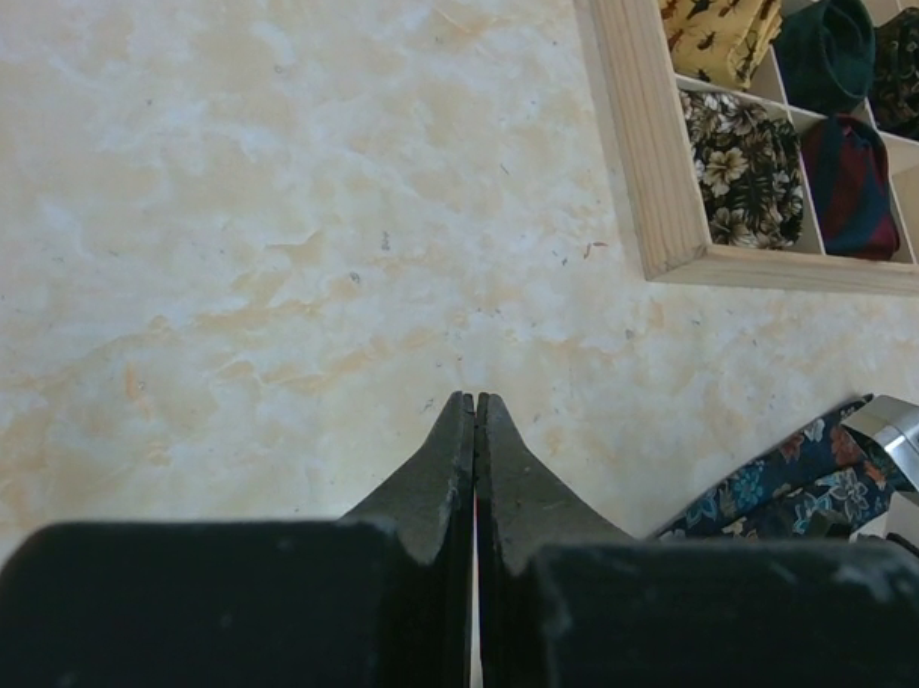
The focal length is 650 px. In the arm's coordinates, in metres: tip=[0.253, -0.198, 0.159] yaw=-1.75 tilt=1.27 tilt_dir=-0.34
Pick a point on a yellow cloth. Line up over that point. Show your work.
Yellow cloth: pixel (720, 0)
Spot straight below the gripper: (309, 481)
Offset right in the picture ≈ 0.213 m
Offset up in the picture ≈ 0.305 m
Picture right, in the arm's axes = (cos(yaw), sin(yaw)) = (cos(-1.75), sin(-1.75)) = (-0.178, -0.984)
Picture up, in the arm's axes = (-sin(yaw), cos(yaw)) = (0.984, -0.178)
Move = offset right × picture right + offset up × picture up = 0.213 × (-0.178, -0.984) + 0.305 × (0.984, -0.178) = (0.262, -0.264) m
Target = tip + move = (0.253, -0.198) + (0.262, -0.264) = (0.515, -0.462) m
Distance to move = √(0.262² + (-0.264)²) = 0.372 m
Lined up to begin with (within 0.02 m)? 0.372 ≥ 0.02, so no
